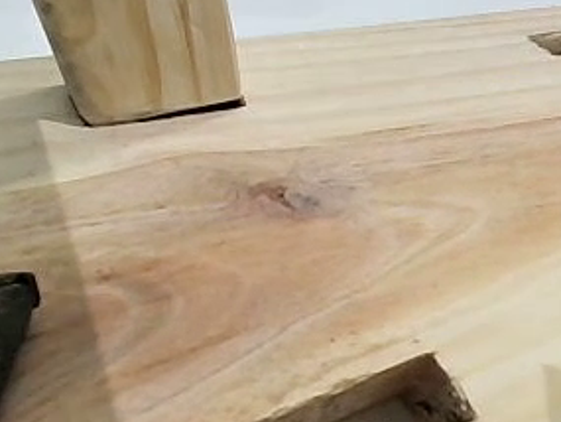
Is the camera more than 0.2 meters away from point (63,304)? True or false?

false

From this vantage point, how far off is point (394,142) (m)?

roughly 0.143 meters

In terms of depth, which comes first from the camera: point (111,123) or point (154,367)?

point (154,367)

